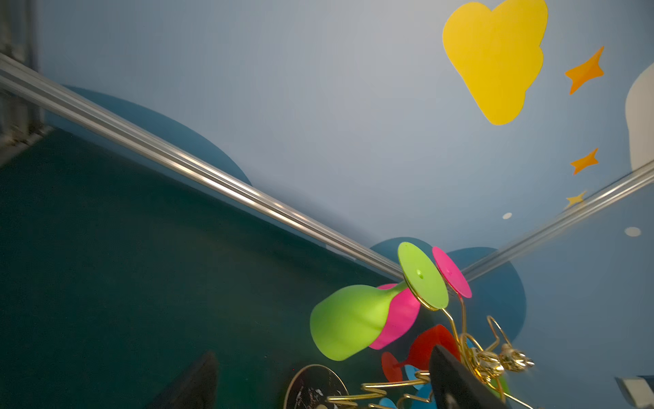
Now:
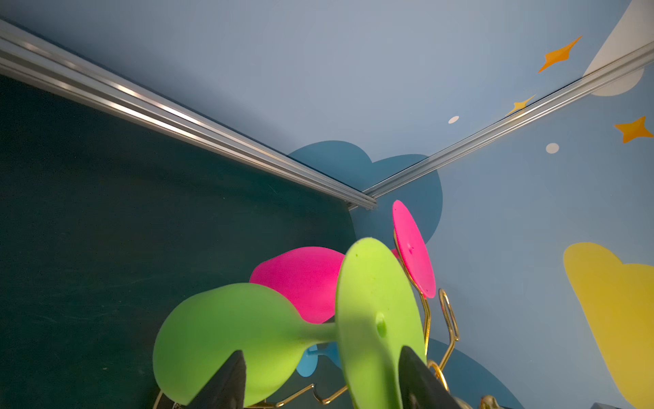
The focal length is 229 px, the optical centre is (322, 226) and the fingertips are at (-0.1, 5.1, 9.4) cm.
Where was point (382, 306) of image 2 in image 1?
[420, 270]
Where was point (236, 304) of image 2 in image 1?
[347, 292]
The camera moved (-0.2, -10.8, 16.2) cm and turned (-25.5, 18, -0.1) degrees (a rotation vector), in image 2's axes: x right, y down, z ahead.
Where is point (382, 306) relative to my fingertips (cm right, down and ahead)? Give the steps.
Match in image 1: (420, 270)
Lens distortion: small
With the camera's turn undone = (420, 270) rotated by (25.5, -18, 0.1) degrees = (343, 166)
Shift in y = 166 - 306 = -140 px
Pixels from centre = 166 - 226 = -60 px
Depth = (focal length * move down - pixels from centre * move ahead) / shift = (229 * (-10.8) - (-60) * 16.2) / (-140) = (-2473.2 - (-972)) / (-140) = -1501.2 / (-140) = 10.7 cm
Right of the camera: about 2.8 cm
Down from the camera: about 3.4 cm
Offset = (right, down, depth) - fingertips = (2.8, 3.4, 10.7) - (-0.1, 5.1, 9.4) = (2.9, -1.7, 1.3) cm
Between the fingers? no
